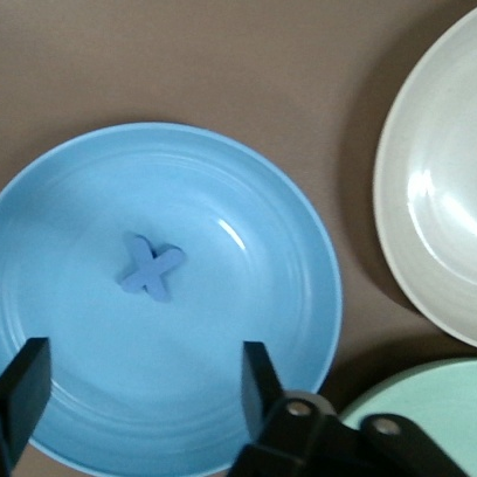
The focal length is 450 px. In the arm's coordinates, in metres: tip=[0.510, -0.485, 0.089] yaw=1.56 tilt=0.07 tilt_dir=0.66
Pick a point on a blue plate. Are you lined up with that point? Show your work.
Blue plate: at (151, 246)
Going straight down, the gripper lands at: (149, 290)
Offset right in the picture: about 0.002 m
Offset up in the picture: about 0.025 m
Picture right, in the arm's axes = (cos(yaw), sin(yaw)) = (cos(1.56), sin(1.56)) = (0.011, 1.000)
Picture up, in the arm's axes = (-sin(yaw), cos(yaw)) = (-1.000, 0.011)
Move = offset right * picture right + offset up * picture up = 0.002 * (0.011, 1.000) + 0.025 * (-1.000, 0.011) = (-0.025, 0.002) m
Goal = tip + move = (0.510, -0.485) + (-0.025, 0.002) = (0.485, -0.483) m
Length of the move = sqrt((-0.025)^2 + 0.002^2) = 0.025 m
Lined up (within 0.02 m)? 0.025 >= 0.02, so no
